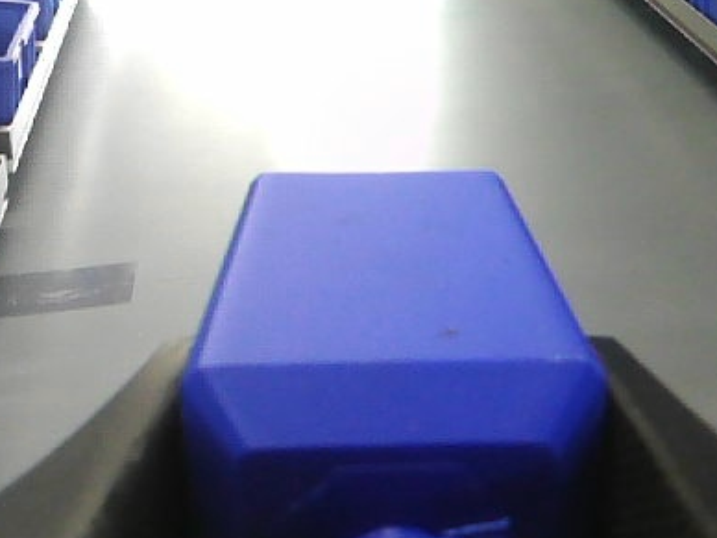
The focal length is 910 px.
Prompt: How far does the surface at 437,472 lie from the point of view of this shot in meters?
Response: 0.09

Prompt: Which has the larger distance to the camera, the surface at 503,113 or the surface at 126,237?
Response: surface at 503,113

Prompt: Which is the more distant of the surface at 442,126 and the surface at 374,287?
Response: surface at 442,126

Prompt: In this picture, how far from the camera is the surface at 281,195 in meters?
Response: 0.15

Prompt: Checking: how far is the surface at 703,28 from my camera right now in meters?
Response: 2.20

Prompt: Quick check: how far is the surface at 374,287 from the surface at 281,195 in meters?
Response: 0.04

